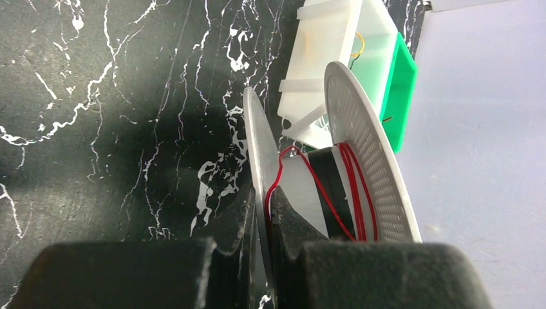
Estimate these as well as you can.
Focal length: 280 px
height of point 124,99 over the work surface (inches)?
It's 0.0 inches up.

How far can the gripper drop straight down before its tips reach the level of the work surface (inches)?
I'd estimate 4.8 inches.

